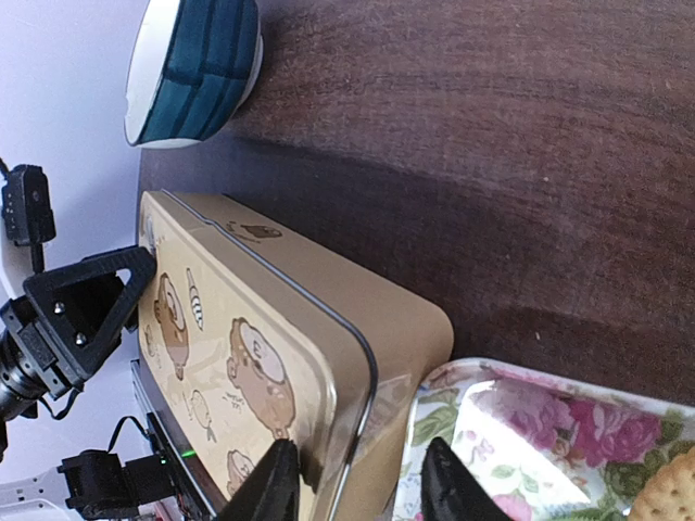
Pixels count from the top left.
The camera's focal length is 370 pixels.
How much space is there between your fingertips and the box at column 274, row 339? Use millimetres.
40 mm

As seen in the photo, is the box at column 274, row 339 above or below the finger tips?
above

